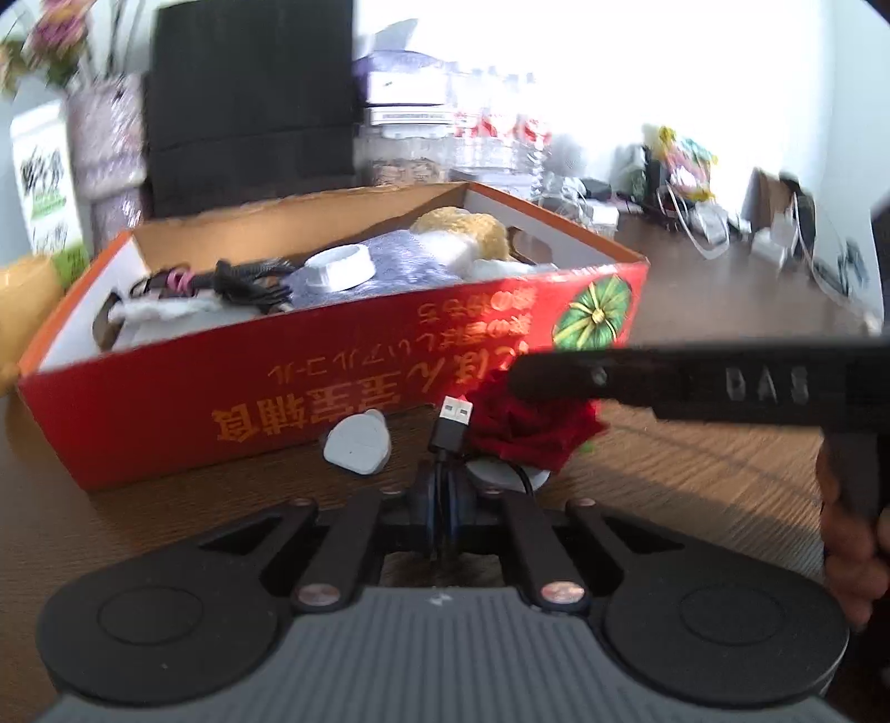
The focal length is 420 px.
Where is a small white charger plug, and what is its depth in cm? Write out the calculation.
Position in the image: (358, 442)
Opposite edges: (330, 430), (391, 450)
Size in pixels = √((391 − 330)² + (450 − 430)²) = 64 px
True size ≈ 2.9 cm
Distance = focal length × true size / size in pixels = 420 × 2.9 / 64 = 19.0 cm
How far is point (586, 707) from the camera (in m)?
0.035
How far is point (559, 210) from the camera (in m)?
0.559
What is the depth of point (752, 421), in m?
0.073
